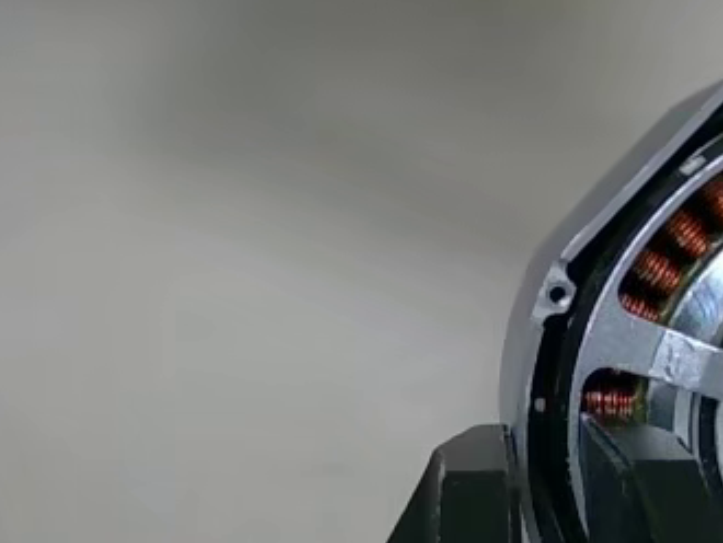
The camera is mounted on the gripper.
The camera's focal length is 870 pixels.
The distance from the camera to the surface at (647, 375) comes out to nine centimetres.
The depth of the surface at (651, 257) is ten centimetres.
The surface at (296, 428) sits fourteen centimetres from the camera.
Along the camera's viewing axis, the surface at (301, 145) is fourteen centimetres out.
The camera sees the surface at (682, 114) at a depth of thirteen centimetres.
The straight-line distance between the surface at (682, 114) and the surface at (312, 169) is six centimetres.
Relative to the camera, the surface at (312, 169) sits at a depth of fourteen centimetres.
